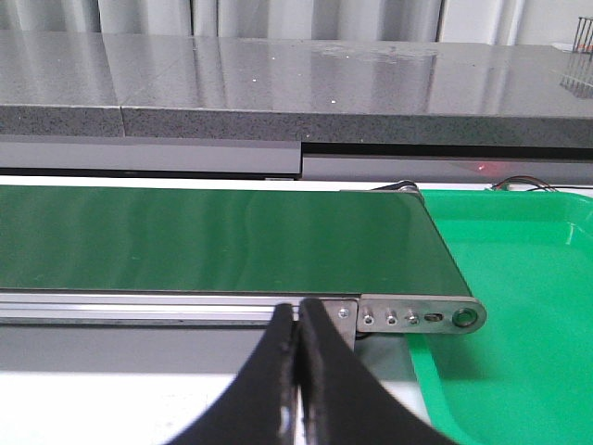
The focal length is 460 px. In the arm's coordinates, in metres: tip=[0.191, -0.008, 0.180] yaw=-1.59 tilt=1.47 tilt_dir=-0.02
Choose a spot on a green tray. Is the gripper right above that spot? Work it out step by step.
Green tray: at (511, 382)
Spot straight below the gripper: below the image
Offset right in the image ≈ 0.153 m
Offset up in the image ≈ 0.143 m
Image right, in the arm's axes = (cos(yaw), sin(yaw)) = (cos(-1.59), sin(-1.59)) = (-0.019, -1.000)
Image up, in the arm's axes = (-sin(yaw), cos(yaw)) = (1.000, -0.019)
Move = offset right · image right + offset up · image up = 0.153 · (-0.019, -1.000) + 0.143 · (1.000, -0.019) = (0.140, -0.156) m
New position = tip + move = (0.191, -0.008) + (0.140, -0.156) = (0.331, -0.164) m
Length of the move = √(0.140² + (-0.156)²) = 0.210 m
Lined up (within 0.02 m)? 0.210 ≥ 0.02, so no
